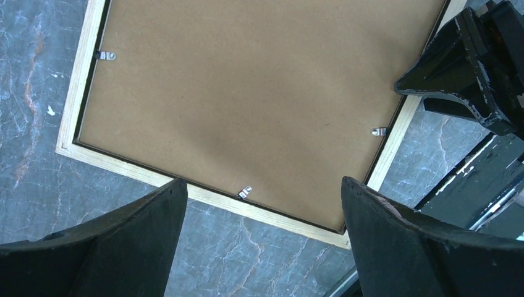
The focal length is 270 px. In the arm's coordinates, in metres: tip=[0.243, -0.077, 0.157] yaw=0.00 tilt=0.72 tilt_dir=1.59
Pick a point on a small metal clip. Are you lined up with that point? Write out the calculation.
Small metal clip: pixel (243, 195)
Spot straight below the gripper: (266, 144)
Error right in the picture ≈ -0.028 m
Error up in the picture ≈ -0.059 m
Picture right, in the arm's axes = (cos(yaw), sin(yaw)) = (cos(0.00), sin(0.00)) = (1.000, 0.000)
Picture up, in the arm's axes = (-sin(yaw), cos(yaw)) = (0.000, 1.000)
Move = error right × picture right + error up × picture up = -0.028 × (1.000, 0.000) + (-0.059) × (0.000, 1.000) = (-0.028, -0.059) m
New position = tip + move = (0.243, -0.077) + (-0.028, -0.059) = (0.215, -0.136) m
Distance to move = √((-0.028)² + (-0.059)²) = 0.065 m
Lined up (within 0.02 m)? 0.065 ≥ 0.02, so no
